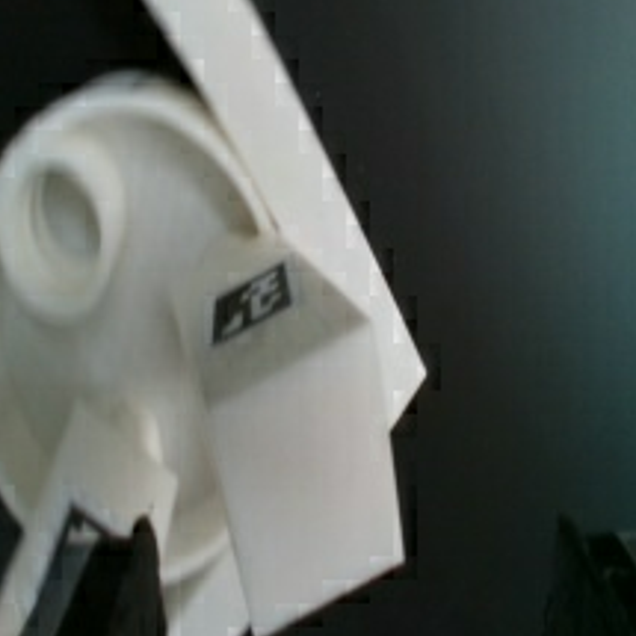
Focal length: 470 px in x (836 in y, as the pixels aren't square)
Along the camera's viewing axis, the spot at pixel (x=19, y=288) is 15.4cm out.
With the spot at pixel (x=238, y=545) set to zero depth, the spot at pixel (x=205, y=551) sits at 7.1cm.
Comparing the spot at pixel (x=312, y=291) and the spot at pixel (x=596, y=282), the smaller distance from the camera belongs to the spot at pixel (x=312, y=291).
